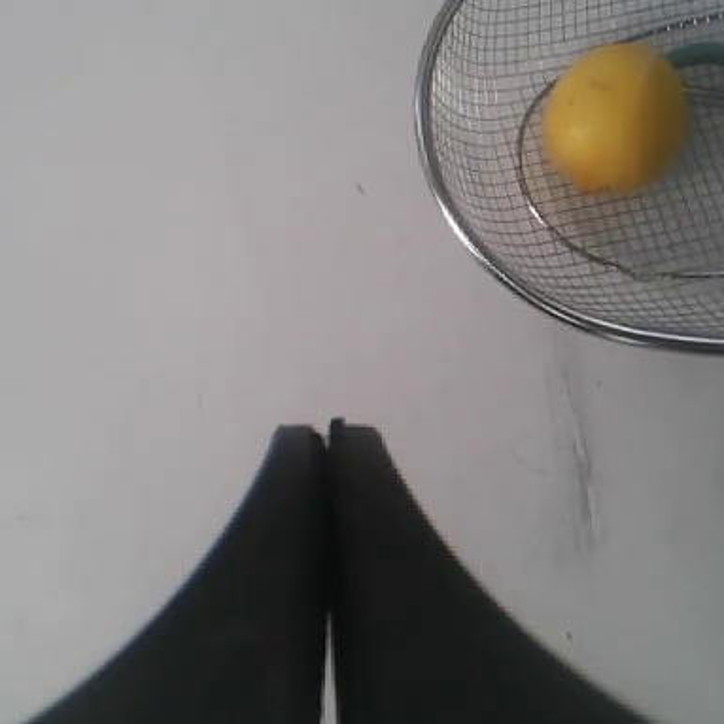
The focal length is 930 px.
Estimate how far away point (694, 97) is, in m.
0.428
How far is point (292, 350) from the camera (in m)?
0.416
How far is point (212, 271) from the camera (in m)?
0.430
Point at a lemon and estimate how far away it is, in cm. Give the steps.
Location: (615, 121)
Edge pixels: (616, 44), (616, 189)
Size in the image = 189 - 44 = 145 px
Physical size ≈ 6.0 cm
Depth = focal length × physical size / size in the image = 930 × 6.0 / 145 = 38.5 cm
